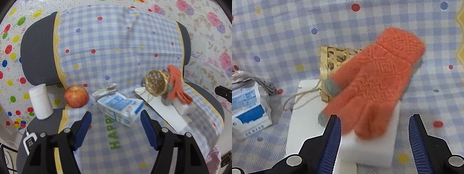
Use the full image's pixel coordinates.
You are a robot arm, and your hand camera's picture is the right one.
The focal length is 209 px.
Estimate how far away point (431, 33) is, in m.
0.379
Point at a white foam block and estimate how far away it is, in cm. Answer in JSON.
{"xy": [371, 148], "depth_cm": 22.1}
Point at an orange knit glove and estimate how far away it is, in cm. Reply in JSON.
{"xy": [374, 82], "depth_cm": 27.8}
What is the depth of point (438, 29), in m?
0.376
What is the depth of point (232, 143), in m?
0.258
